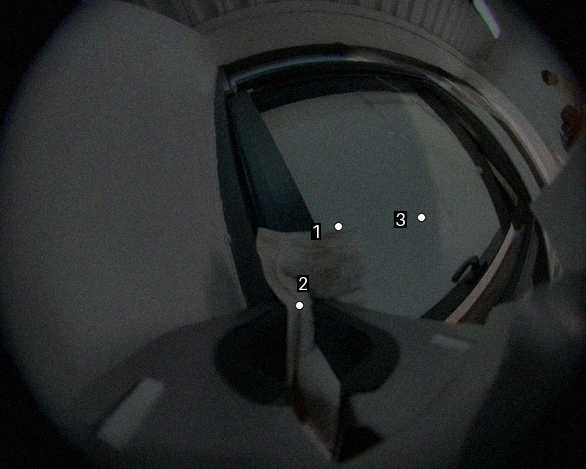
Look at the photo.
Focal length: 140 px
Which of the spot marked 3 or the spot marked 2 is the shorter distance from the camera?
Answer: spot marked 2
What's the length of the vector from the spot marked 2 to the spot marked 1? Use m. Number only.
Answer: 0.176
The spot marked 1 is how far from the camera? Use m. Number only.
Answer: 0.242
